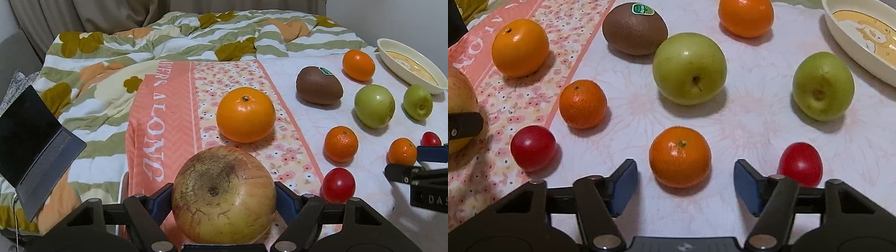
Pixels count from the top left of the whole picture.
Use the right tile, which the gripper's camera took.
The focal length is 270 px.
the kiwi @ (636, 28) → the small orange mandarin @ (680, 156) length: 0.126 m
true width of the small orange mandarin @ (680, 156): 0.037 m
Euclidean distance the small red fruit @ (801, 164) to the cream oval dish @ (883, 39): 0.278 m
